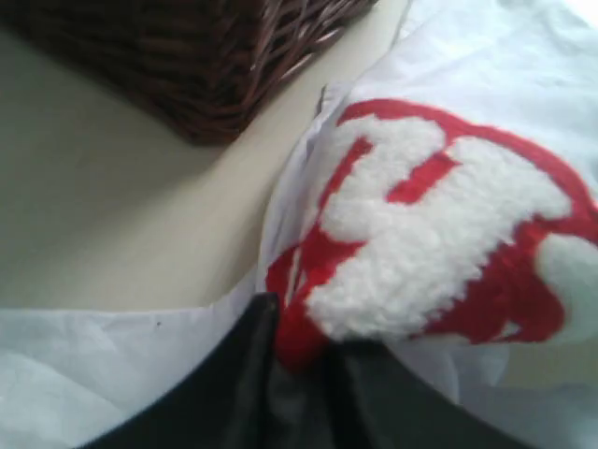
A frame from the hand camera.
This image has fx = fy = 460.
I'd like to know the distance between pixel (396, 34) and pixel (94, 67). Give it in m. Approximately 0.205 m
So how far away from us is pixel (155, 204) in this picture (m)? Approximately 0.235 m
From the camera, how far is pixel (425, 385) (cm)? Approximately 7.6 cm
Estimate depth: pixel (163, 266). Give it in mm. Approximately 218 mm
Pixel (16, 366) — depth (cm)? Approximately 18.6 cm
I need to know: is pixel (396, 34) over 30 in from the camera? Nope
